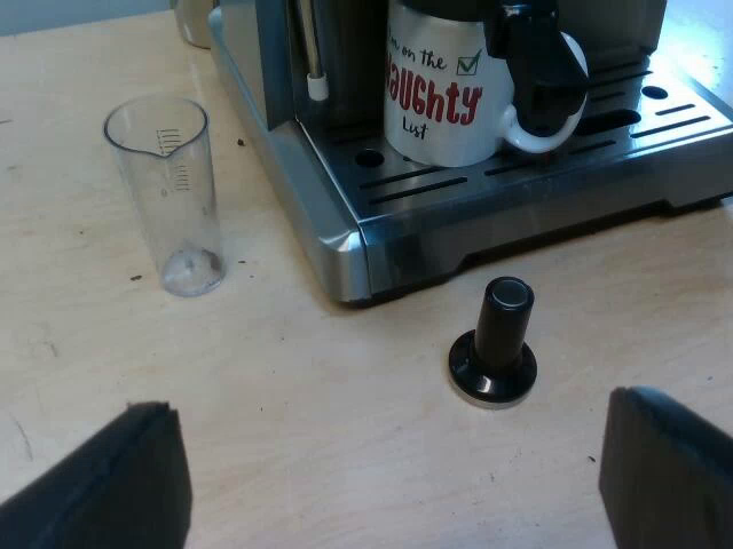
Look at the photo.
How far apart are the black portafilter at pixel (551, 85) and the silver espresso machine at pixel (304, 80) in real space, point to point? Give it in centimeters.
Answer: 23.1
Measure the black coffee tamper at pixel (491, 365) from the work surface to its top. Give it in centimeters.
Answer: 6.9
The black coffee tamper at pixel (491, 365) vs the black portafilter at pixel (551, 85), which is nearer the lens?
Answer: black portafilter
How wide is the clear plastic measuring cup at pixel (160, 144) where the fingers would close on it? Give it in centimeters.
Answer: 4.3
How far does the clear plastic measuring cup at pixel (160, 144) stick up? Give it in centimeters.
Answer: 11.4
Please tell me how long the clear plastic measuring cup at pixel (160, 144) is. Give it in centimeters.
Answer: 11.9
